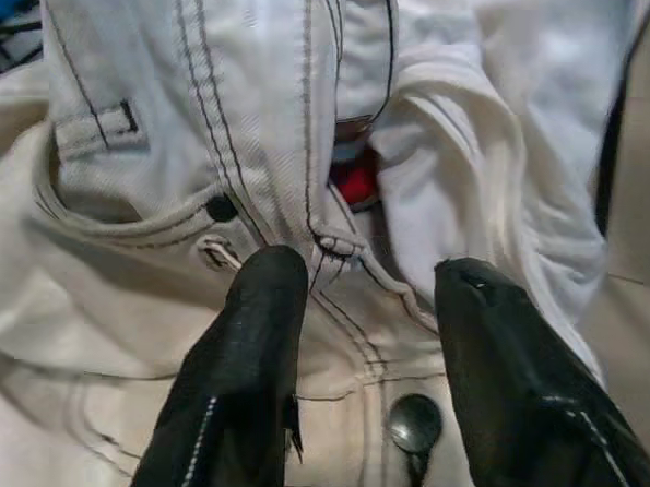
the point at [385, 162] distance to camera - 17 centimeters
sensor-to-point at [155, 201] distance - 12 centimeters
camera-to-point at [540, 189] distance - 17 centimeters
